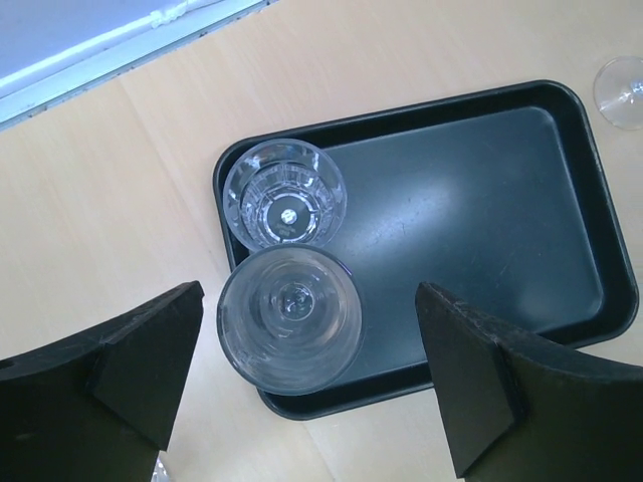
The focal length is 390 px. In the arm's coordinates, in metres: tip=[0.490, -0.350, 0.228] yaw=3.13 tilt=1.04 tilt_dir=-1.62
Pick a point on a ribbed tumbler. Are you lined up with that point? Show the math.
Ribbed tumbler: pixel (285, 193)
Spot straight below the gripper: (308, 289)
Error right in the image ≈ -0.017 m
Error up in the image ≈ 0.094 m
Image right, in the arm's axes = (cos(yaw), sin(yaw)) = (cos(3.13), sin(3.13)) = (-1.000, 0.012)
Image up, in the arm's axes = (-sin(yaw), cos(yaw)) = (-0.012, -1.000)
Move = error right × image right + error up × image up = -0.017 × (-1.000, 0.012) + 0.094 × (-0.012, -1.000) = (0.016, -0.094) m
Goal = tip + move = (0.490, -0.350) + (0.016, -0.094) = (0.506, -0.444) m
Distance to move = √(0.016² + (-0.094)²) = 0.095 m
Lined up (within 0.02 m)? 0.095 ≥ 0.02, so no
